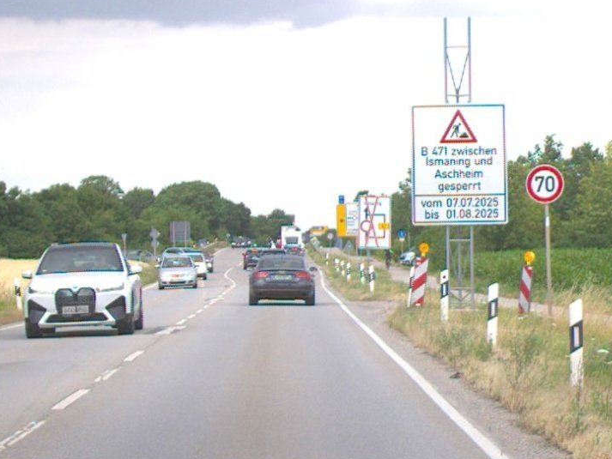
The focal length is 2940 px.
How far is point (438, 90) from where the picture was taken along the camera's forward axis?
61.3 m

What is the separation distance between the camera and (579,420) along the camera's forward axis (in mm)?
24329

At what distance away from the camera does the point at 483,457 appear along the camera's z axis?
2174cm

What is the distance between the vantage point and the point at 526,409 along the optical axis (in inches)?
1093

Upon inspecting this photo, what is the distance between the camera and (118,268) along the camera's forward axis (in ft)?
176

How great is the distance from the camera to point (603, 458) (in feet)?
67.4

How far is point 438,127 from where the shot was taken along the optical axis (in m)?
60.9

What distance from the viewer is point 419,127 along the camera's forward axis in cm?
6143
